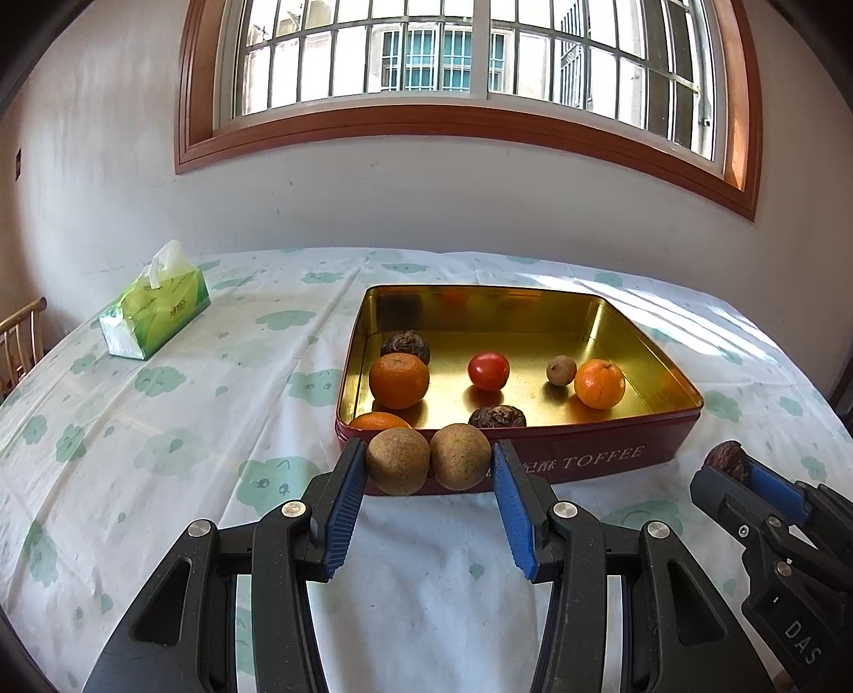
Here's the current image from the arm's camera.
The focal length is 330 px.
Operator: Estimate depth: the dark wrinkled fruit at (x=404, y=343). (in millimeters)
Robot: Close to 252 mm.
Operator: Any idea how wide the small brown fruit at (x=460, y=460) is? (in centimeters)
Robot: I'd put it at 2.1 cm.
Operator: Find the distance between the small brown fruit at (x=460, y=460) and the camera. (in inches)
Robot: 4.3 in from the camera.
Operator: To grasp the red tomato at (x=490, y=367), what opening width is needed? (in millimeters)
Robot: I'd say 31 mm.
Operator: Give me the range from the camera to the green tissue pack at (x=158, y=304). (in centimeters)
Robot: I'd say 27.0 cm.
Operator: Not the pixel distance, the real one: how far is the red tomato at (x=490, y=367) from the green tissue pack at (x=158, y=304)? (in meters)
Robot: Close to 0.354 m.
